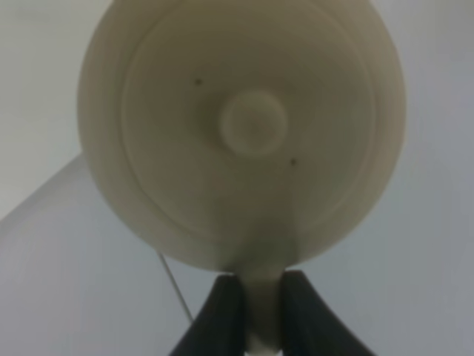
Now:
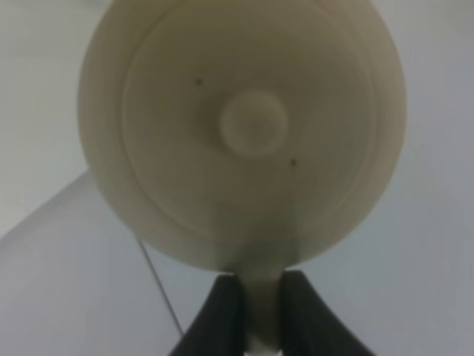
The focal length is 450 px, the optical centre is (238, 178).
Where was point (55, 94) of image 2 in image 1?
[54, 63]
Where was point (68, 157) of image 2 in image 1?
[70, 133]
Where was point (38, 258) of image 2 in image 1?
[43, 235]
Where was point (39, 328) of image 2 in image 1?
[46, 305]
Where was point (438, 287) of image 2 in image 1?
[442, 254]
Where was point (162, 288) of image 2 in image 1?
[166, 262]
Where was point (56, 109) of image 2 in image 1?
[55, 79]
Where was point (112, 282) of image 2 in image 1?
[116, 257]
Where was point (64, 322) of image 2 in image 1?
[70, 297]
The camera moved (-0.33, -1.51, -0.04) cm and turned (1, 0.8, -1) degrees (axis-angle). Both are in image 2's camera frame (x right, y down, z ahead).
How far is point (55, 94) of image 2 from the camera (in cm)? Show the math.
Match in image 1: (54, 63)
Lens distortion: small
Without the rotation = (54, 63) rotated by (-1, -0.8, 1) degrees = (49, 67)
Shift in y = 67 − 94 = -27 px
Pixels from centre = 67 − 178 = -111 px
Depth = (focal length × move down − pixels from centre × move ahead) ÷ shift = (450 × (-1.51) − (-111) × (-0.04)) ÷ (-27) = (-679.5 − 4.44) ÷ (-27) = -683.94 ÷ (-27) = 25.3 cm
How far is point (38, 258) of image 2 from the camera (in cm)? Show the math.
Match in image 1: (43, 235)
Lens distortion: small
Without the rotation = (43, 235) rotated by (-1, -0.8, 1) degrees = (34, 240)
Shift in y = 240 − 258 = -18 px
Pixels from centre = 240 − 178 = 62 px
Depth = (focal length × move down − pixels from centre × move ahead) ÷ shift = (450 × (-1.51) − 62 × (-0.04)) ÷ (-18) = (-679.5 − (-2.48)) ÷ (-18) = -677.02 ÷ (-18) = 37.6 cm
